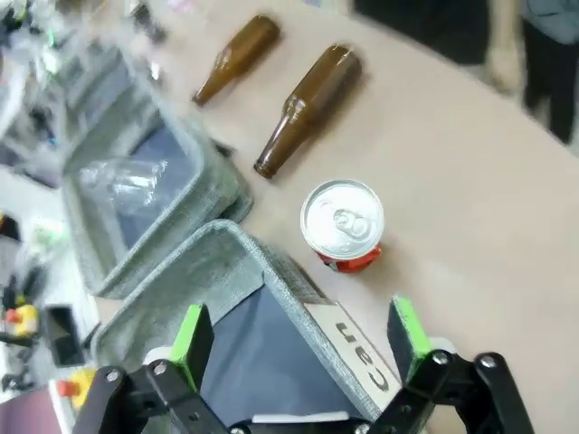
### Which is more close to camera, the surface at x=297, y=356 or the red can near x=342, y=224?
the red can near x=342, y=224

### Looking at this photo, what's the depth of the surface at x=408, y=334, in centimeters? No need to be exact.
approximately 12cm

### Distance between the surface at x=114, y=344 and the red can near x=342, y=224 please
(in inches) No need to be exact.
approximately 11in

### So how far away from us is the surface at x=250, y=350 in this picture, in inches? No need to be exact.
approximately 12in

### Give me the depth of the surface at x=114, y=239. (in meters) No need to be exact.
approximately 0.45m

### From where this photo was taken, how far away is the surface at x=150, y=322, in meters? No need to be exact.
approximately 0.33m

